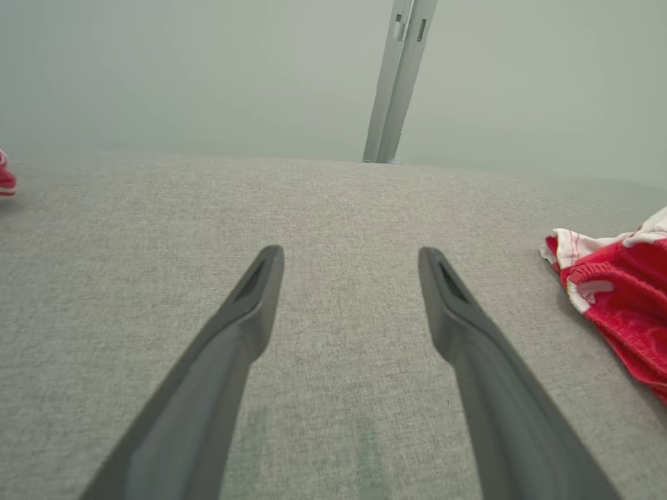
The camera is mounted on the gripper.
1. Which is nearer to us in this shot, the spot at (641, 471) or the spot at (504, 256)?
the spot at (641, 471)
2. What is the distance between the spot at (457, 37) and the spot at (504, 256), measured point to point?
51.4 cm
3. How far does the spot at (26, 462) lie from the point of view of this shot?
12.3 cm
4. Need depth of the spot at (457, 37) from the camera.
58.7 cm
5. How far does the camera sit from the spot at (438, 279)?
9.3 cm
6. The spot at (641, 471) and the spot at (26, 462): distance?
26.3 cm
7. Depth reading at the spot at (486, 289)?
22.8 cm
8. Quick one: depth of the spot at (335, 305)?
19.9 cm
